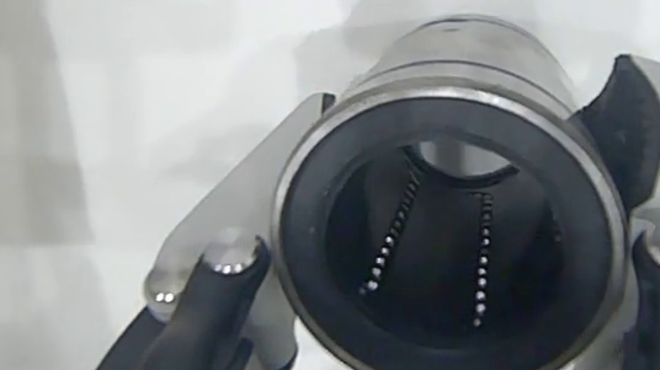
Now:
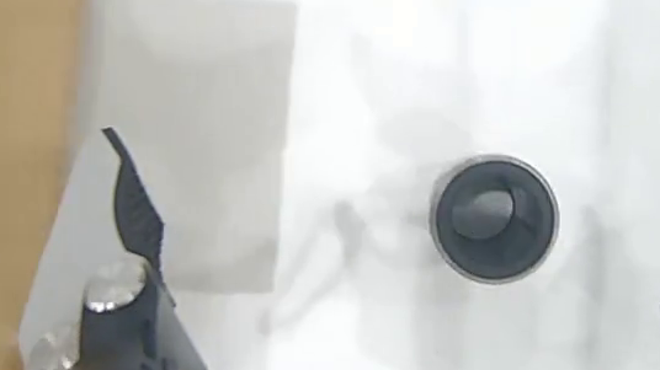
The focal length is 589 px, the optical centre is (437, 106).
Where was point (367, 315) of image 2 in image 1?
hidden
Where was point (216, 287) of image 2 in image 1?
[0, 233]
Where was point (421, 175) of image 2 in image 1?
[312, 30]
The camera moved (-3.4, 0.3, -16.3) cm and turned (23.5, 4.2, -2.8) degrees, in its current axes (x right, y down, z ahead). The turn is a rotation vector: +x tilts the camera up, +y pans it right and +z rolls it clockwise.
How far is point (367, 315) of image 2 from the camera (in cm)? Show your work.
In image 1: hidden, so can't triangulate
Depth by eye: about 29.5 cm
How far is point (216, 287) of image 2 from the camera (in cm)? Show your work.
In image 1: (0, 233)
Lens distortion: too large to triangulate
Depth by eye: about 29.7 cm
